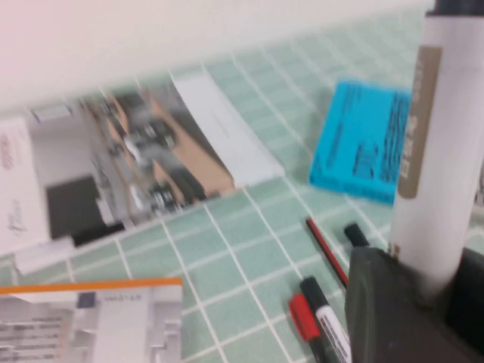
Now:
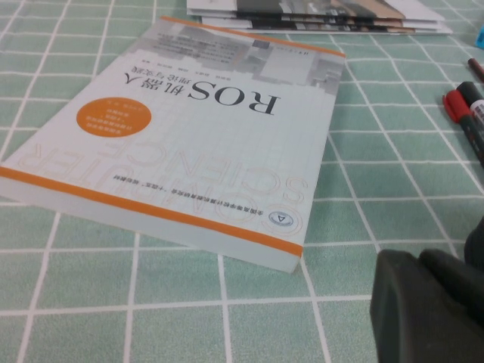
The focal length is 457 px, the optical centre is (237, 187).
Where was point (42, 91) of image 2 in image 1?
out of view
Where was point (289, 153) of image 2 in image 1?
out of view
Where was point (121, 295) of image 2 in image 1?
out of view
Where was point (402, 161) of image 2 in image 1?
out of view
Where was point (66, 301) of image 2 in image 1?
out of view
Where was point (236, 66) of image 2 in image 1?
[61, 362]
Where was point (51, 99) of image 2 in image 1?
out of view
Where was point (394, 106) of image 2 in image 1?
[243, 335]
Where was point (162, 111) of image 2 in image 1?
out of view
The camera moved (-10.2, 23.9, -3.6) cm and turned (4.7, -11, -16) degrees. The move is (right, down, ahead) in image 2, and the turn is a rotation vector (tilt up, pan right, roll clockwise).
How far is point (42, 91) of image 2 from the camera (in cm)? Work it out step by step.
Match in image 1: out of view, so can't triangulate
Depth ≈ 38.9 cm
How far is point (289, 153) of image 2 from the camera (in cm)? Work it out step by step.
Match in image 1: out of view, so can't triangulate
Depth ≈ 32.1 cm
